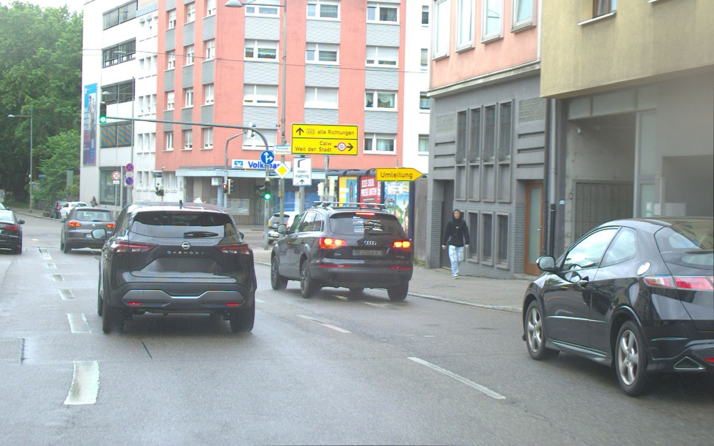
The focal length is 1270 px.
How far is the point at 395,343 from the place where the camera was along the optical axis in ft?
49.6

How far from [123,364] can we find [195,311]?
221cm

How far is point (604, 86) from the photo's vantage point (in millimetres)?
24575

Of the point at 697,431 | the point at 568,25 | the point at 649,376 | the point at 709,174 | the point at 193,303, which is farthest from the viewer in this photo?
the point at 568,25

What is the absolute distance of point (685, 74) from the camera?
21.4m

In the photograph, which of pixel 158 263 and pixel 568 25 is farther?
pixel 568 25

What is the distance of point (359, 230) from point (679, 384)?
1345 centimetres

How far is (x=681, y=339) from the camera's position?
9.41 m

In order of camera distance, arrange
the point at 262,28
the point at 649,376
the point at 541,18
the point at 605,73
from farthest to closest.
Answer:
the point at 262,28 → the point at 541,18 → the point at 605,73 → the point at 649,376

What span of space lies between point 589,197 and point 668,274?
59.6 feet

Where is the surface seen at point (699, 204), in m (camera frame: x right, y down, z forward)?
(6.17, -0.24, 22.77)

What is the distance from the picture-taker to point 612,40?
79.7 ft

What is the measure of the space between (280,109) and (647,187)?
2237 inches

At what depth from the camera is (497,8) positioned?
3242cm

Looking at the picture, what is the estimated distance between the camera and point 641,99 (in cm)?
2453

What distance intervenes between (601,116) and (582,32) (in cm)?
186

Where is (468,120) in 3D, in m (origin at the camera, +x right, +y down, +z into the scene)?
(3.15, -2.69, 35.21)

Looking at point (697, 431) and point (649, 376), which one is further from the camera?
point (649, 376)

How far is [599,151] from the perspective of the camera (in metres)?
27.7

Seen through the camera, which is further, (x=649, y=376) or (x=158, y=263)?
(x=158, y=263)

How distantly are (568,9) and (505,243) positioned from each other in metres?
7.19

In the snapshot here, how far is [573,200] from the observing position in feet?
90.8

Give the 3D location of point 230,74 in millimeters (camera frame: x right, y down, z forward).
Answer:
(-7716, -8837, 78885)
